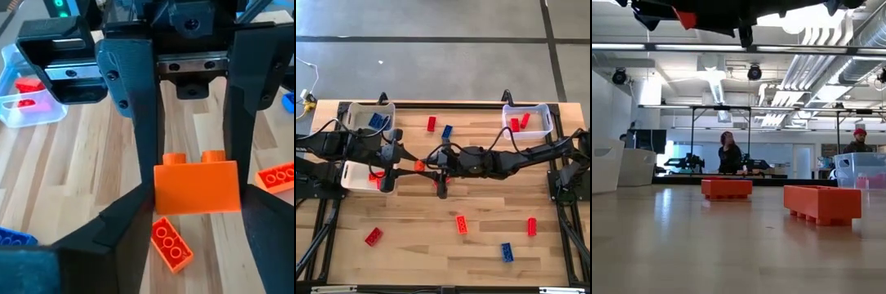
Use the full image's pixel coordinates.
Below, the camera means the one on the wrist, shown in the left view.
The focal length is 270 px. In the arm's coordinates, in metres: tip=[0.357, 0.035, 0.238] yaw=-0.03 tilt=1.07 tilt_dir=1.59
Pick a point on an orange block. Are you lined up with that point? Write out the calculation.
Orange block: at (196, 185)
Going straight down, the gripper lands at: (201, 195)
Offset right in the image ≈ -0.002 m
Offset up in the image ≈ 0.001 m
Image right, in the arm's axes = (cos(yaw), sin(yaw)) = (cos(-0.03), sin(-0.03)) = (1.000, -0.030)
Image up, in the arm's axes = (-sin(yaw), cos(yaw)) = (0.030, 1.000)
Move = offset right × image right + offset up × image up = -0.002 × (1.000, -0.030) + 0.001 × (0.030, 1.000) = (-0.002, 0.001) m
Target = tip + move = (0.357, 0.035) + (-0.002, 0.001) = (0.355, 0.036) m
Length of the move = √((-0.002)² + 0.001²) = 0.002 m
Lined up (within 0.02 m)? 0.002 < 0.02, so yes
